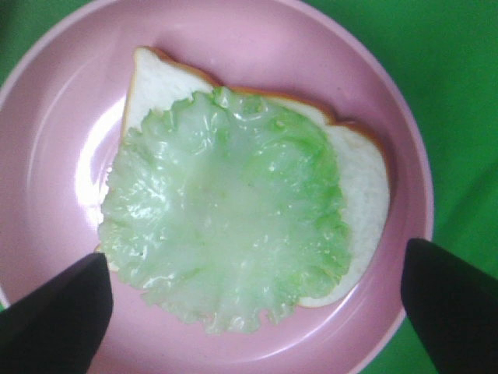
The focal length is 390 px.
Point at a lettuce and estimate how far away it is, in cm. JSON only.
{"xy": [226, 217], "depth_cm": 17.9}
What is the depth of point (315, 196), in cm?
17.6
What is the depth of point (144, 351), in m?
0.214
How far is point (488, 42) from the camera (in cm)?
18.6
